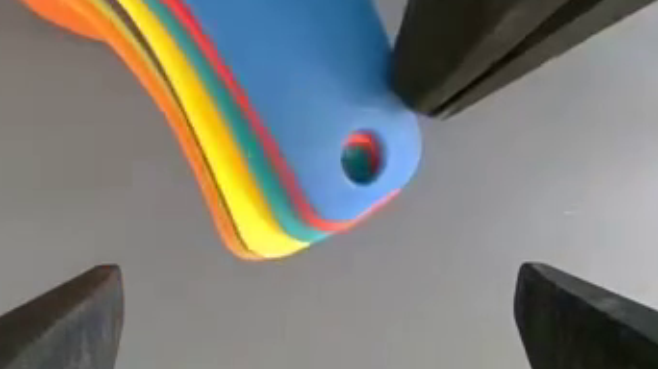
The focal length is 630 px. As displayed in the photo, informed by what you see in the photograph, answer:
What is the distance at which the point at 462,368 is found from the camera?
19.9 centimetres

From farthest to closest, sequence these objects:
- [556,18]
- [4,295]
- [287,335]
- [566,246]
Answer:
[566,246], [287,335], [4,295], [556,18]

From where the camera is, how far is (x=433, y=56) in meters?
0.114

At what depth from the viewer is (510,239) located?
210 mm

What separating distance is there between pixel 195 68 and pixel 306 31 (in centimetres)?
2.0

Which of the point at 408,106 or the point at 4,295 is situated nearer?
the point at 408,106

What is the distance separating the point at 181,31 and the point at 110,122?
0.074m

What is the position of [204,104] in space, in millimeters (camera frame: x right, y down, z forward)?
(-22, -14, 110)

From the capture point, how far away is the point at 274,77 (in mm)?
108

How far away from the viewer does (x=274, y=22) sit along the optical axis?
10.7cm

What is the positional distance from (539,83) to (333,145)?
0.131 m

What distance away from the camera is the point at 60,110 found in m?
0.167

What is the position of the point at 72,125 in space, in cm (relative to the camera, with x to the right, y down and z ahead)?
(-7.1, -1.6, 16.7)

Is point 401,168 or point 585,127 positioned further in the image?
point 585,127

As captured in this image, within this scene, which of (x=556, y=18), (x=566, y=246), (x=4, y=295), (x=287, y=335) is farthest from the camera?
(x=566, y=246)

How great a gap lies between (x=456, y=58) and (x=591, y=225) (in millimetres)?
132

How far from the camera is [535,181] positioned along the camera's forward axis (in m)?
0.215

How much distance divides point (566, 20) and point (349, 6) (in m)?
0.037

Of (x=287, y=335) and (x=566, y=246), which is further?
(x=566, y=246)

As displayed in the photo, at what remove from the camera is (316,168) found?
11.1 centimetres

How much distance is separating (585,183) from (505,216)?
0.034 meters

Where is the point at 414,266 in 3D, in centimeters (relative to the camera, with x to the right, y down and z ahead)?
(2.6, 2.5, 19.8)

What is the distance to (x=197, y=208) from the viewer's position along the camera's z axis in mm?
177
